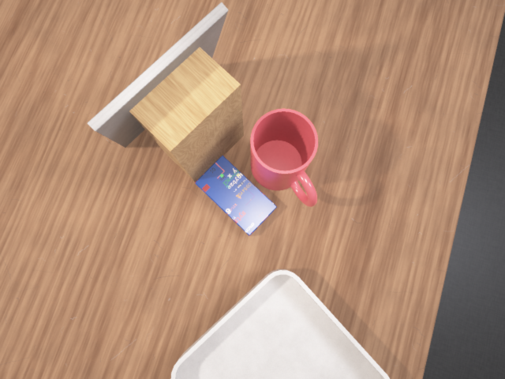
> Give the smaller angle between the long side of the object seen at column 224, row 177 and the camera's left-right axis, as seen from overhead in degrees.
44
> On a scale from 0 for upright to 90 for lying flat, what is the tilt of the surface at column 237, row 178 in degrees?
90
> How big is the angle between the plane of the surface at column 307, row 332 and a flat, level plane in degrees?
0
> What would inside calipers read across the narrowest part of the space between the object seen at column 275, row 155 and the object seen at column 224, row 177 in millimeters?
8
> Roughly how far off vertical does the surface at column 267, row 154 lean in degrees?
90
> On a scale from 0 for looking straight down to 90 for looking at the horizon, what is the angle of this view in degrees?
10
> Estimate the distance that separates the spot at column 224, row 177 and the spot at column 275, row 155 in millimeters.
73
